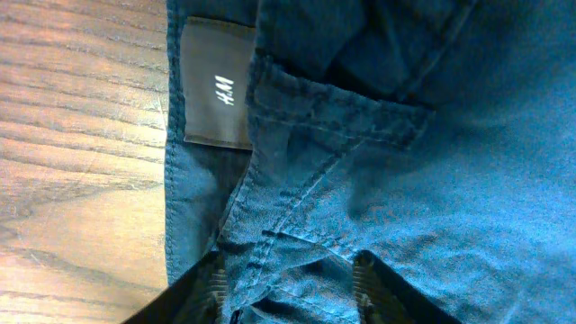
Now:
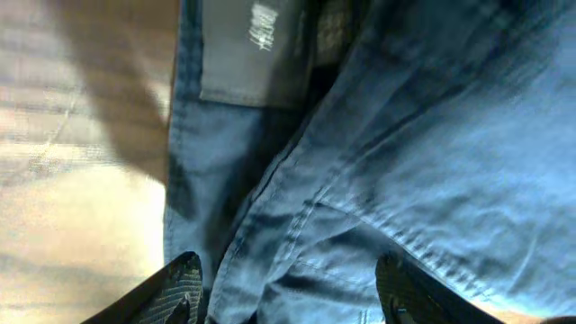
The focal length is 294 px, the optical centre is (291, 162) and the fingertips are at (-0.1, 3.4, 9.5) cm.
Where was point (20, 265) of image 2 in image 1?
[63, 264]
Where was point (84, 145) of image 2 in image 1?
[107, 174]
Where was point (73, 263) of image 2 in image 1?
[99, 267]
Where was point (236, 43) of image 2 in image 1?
[207, 102]
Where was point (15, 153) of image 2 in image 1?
[63, 179]
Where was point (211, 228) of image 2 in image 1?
[200, 247]
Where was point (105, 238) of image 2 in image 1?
[122, 248]
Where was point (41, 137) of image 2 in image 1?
[79, 168]
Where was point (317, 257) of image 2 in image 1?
[292, 285]
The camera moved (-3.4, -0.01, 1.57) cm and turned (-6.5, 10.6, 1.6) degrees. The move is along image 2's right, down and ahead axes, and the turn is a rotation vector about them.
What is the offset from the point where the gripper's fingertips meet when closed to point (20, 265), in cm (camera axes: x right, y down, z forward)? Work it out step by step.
Same point in image 1: (63, 264)
Lens distortion: small
Without the rotation = (63, 264) rotated by (6.5, -10.6, -1.6) degrees = (-25, 251)
Parallax in x = -25 - 20 = -45 px
Pixels from centre = -25 - 291 = -316 px
Depth = (focal length × move right - pixels from centre × move ahead) / parallax = (294 × (-3.4) - (-316) × 1.57) / (-45) = (-999.6 - (-496.12)) / (-45) = -503.48 / (-45) = 11.2 cm
Right of the camera ≈ -10.5 cm
Down from the camera ≈ 4.0 cm
From the fingertips = (right, down, depth) - fingertips = (-10.5, 4.0, 11.2) - (-0.1, 3.4, 9.5) = (-10.4, 0.6, 1.7) cm
Between the fingers? no
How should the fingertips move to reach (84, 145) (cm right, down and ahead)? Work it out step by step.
Same point in image 1: (107, 174)
Lens distortion: small
Without the rotation = (107, 174) rotated by (6.5, -10.6, -1.6) degrees = (20, 147)
Parallax in x = 20 - 84 = -64 px
Pixels from centre = 20 - 291 = -271 px
Depth = (focal length × move right - pixels from centre × move ahead) / parallax = (294 × (-3.4) - (-271) × 1.57) / (-64) = (-999.6 - (-425.47)) / (-64) = -574.13 / (-64) = 9.0 cm
Right of the camera = (x - centre x) × depth / focal length = (84 - 291) × 9.0 / 294 = -6.3 cm
Down from the camera = (y - centre y) × depth / focal length = (145 - 162) × 9.0 / 294 = -0.5 cm
From the fingertips = (right, down, depth) - fingertips = (-6.3, -0.5, 9.0) - (-0.1, 3.4, 9.5) = (-6.2, -3.9, -0.5) cm
Between the fingers? no
